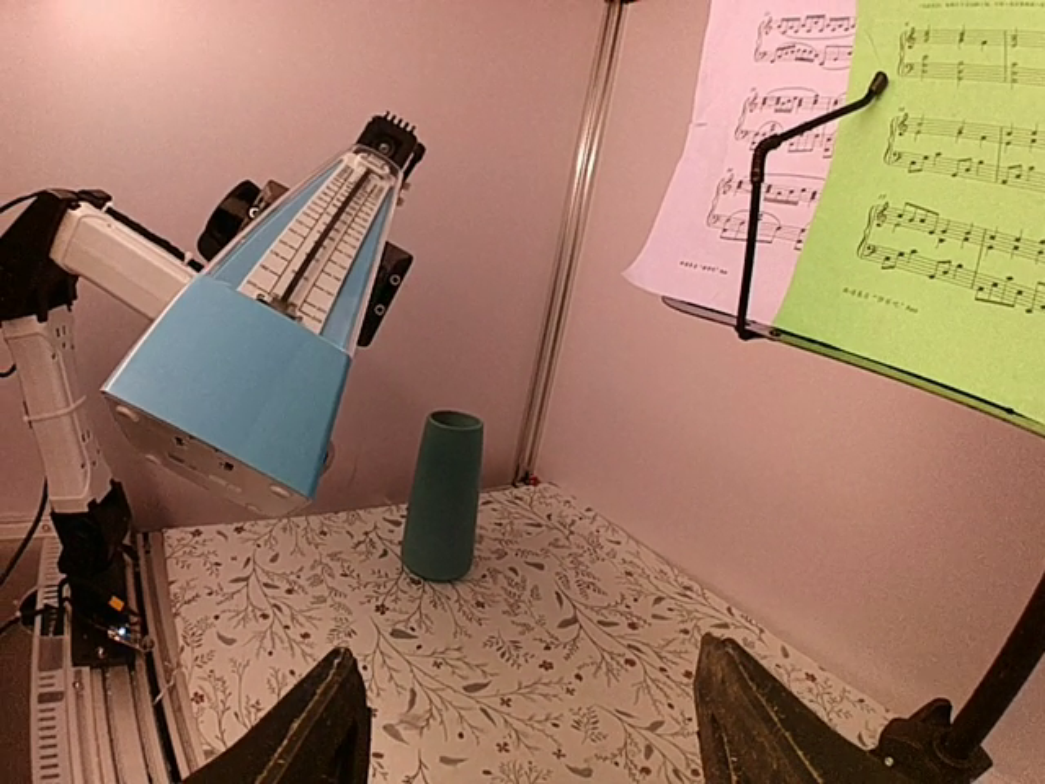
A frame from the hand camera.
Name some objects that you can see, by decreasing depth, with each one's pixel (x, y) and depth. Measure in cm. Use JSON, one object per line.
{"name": "green cup", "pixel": [438, 543], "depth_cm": 68.5}
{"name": "pink sheet music", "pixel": [769, 66], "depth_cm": 21.6}
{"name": "green sheet music", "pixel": [923, 255], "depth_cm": 15.8}

